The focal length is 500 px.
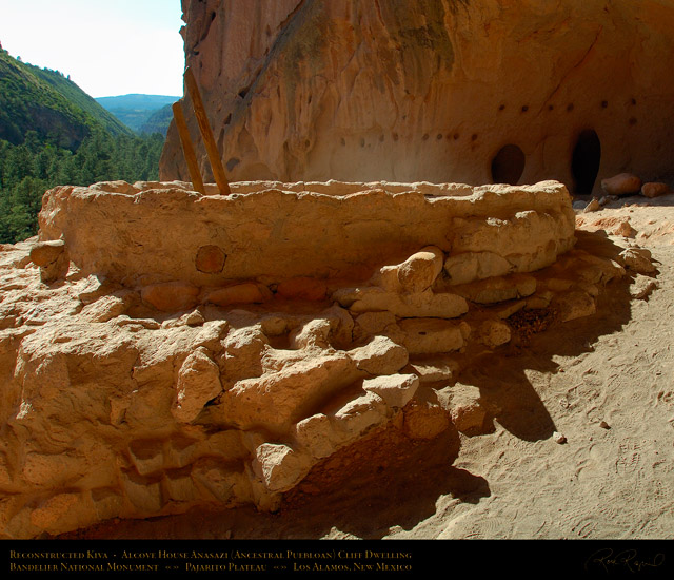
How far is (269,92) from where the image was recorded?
10945 mm

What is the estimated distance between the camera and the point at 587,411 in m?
2.43

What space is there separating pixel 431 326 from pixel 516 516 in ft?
3.62

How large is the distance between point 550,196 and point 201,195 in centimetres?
230

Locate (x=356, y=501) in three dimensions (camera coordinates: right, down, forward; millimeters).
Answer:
(81, 880, 2100)

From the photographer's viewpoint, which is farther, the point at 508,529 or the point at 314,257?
the point at 314,257

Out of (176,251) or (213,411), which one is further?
(176,251)

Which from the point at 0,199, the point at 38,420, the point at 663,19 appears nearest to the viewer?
the point at 38,420

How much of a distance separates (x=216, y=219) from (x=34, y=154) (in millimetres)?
30281

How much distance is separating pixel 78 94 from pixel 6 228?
42.8 metres

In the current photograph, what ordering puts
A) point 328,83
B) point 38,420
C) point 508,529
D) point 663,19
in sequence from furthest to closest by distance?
1. point 328,83
2. point 663,19
3. point 38,420
4. point 508,529

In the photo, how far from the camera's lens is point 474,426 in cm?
240

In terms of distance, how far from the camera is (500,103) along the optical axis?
7.73 meters

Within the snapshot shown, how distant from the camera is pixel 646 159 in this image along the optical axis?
21.6 feet

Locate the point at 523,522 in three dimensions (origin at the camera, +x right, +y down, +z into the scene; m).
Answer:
(0.70, 0.86, 1.88)

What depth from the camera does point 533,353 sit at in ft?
9.36

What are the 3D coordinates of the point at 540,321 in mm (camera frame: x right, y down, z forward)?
(1229, 187, 3039)

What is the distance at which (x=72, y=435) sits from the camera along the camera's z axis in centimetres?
220

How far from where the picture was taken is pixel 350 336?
2.58m

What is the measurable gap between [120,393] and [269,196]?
50.5 inches

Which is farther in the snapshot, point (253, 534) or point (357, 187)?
point (357, 187)

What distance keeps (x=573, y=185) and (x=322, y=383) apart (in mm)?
6585

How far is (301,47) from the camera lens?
984 cm
